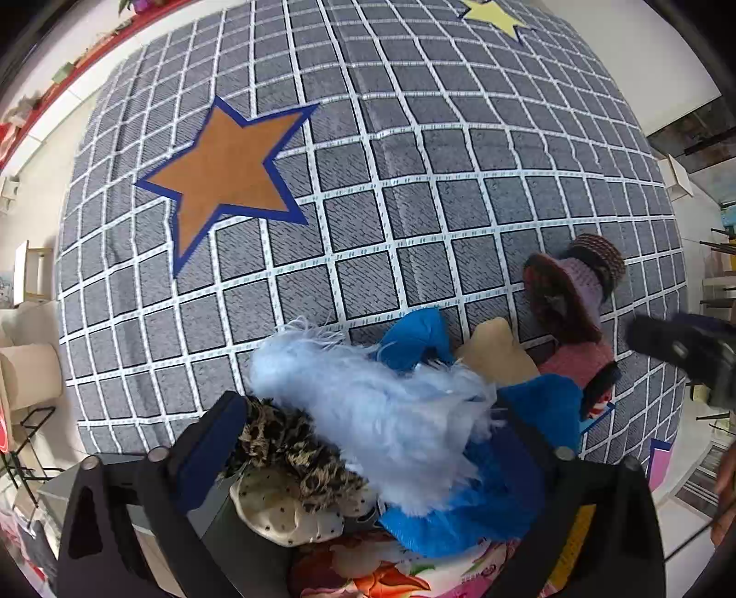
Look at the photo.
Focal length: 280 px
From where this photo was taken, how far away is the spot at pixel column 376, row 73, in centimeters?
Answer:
About 21.3 centimeters from the camera.
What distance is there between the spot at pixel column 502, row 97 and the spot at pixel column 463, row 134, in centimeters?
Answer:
I get 9.8 centimeters.
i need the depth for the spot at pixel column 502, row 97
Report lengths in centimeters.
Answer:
I'd estimate 21.8 centimeters.
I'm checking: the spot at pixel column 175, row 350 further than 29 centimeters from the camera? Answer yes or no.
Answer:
no
